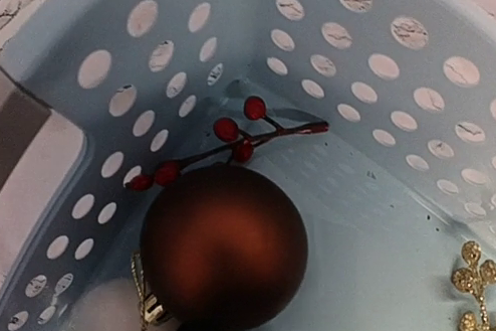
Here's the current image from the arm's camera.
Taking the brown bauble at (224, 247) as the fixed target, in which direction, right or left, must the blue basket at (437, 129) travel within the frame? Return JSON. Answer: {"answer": "left"}
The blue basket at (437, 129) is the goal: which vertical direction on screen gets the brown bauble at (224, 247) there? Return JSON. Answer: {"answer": "up"}
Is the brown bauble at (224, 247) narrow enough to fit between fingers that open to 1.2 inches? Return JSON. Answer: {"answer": false}
